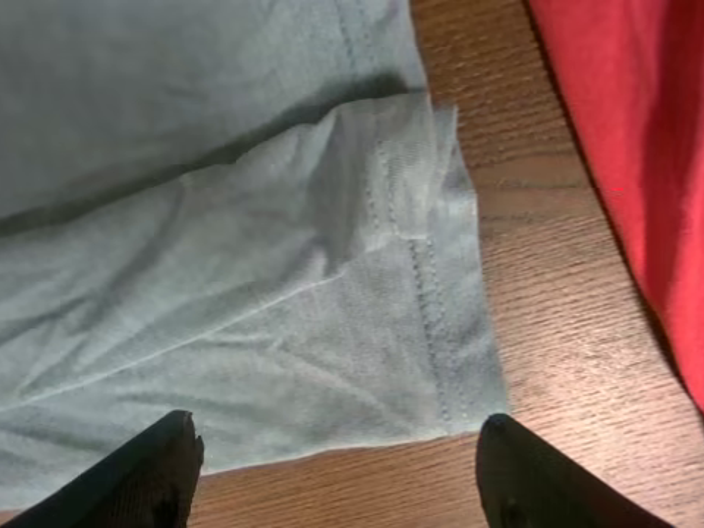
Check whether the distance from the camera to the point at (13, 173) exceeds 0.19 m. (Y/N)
N

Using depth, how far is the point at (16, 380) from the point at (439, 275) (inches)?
5.9 in

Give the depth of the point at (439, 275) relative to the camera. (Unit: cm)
15.6 cm

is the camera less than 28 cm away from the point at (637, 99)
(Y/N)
Y

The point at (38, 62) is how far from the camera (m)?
0.137 m

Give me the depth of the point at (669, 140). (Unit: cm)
14.1 cm

